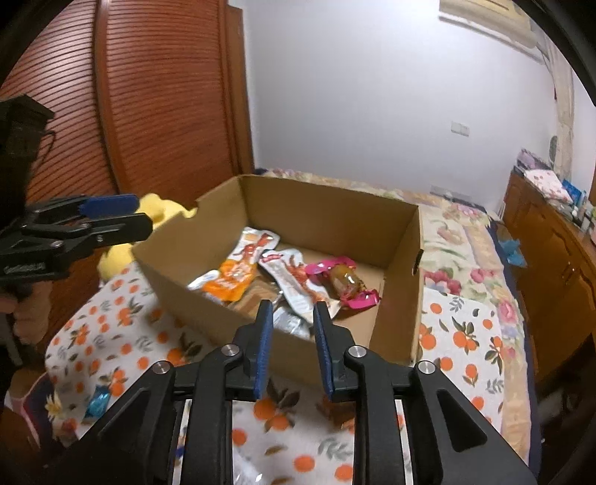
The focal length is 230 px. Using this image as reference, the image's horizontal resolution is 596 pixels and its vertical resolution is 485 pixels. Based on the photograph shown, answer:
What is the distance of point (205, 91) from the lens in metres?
0.888

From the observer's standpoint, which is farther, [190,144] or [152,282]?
[190,144]

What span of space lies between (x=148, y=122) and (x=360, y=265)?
91.9 cm

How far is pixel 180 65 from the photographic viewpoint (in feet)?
2.258

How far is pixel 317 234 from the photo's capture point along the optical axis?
1.268ft

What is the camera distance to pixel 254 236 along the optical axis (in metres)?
0.421

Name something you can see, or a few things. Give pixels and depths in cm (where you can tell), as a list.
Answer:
- open cardboard box (398,298)
- orange packet (232,277): 33.3 cm
- white-and-red packet (295,282): 32.2 cm
- pink-wrapped snack (342,279): 30.7 cm
- blue candy (94,405)
- slatted wardrobe (149,112): 67.1 cm

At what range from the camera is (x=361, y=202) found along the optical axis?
32.0 centimetres

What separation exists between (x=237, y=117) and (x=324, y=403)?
1375 mm

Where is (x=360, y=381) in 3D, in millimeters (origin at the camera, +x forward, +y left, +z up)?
(63, -22, -43)

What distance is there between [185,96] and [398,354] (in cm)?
115.2

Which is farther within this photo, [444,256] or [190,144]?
[190,144]

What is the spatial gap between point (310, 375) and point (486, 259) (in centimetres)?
100.0

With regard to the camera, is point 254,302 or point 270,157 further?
point 270,157

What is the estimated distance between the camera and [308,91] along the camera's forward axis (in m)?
1.693

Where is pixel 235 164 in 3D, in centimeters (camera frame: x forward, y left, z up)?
(126.4, 33.0, 48.9)

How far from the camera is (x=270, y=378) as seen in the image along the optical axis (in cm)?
23.0

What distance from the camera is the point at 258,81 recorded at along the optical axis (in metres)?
1.787
